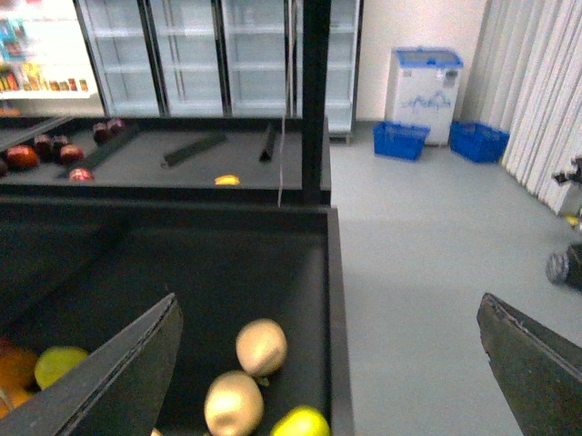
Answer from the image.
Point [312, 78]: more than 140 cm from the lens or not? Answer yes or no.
no
